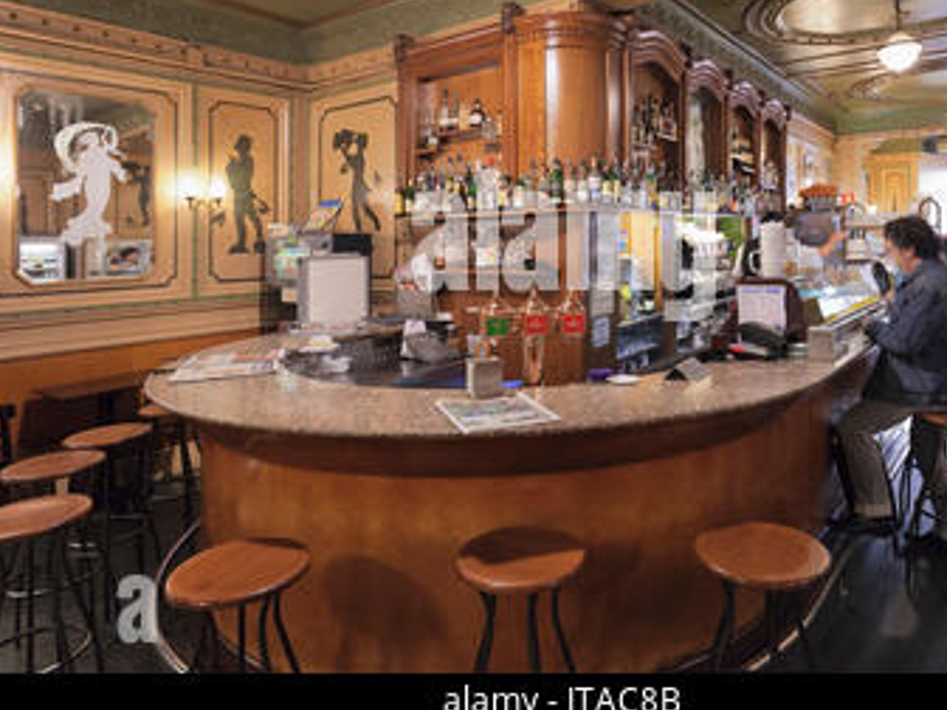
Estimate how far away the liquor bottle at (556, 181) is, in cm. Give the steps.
Opposite edges: (556, 156), (558, 205)
Physical size ~ 33.6 cm
Size in pixels = sqrt((558 - 556)**2 + (205 - 156)**2) = 49 px
Focal length ~ 650 px
Distance from the camera = focal length * physical size / size in pixels = 650 * 33.6 / 49 = 445.7 cm
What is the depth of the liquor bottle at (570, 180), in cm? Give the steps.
Opposite edges: (570, 161), (571, 203)
Physical size ~ 29.5 cm
Size in pixels = sqrt((571 - 570)**2 + (203 - 161)**2) = 42 px
Distance from the camera = focal length * physical size / size in pixels = 650 * 29.5 / 42 = 456.5 cm
